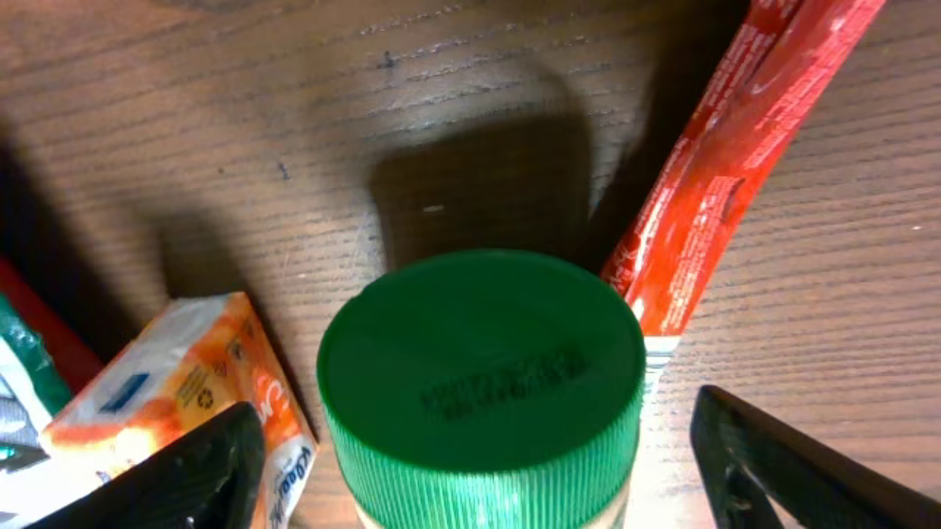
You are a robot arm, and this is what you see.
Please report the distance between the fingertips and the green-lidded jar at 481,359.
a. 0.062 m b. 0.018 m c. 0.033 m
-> b
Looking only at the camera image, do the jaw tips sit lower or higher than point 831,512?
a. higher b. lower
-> a
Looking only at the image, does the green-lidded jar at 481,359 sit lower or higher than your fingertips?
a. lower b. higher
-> b
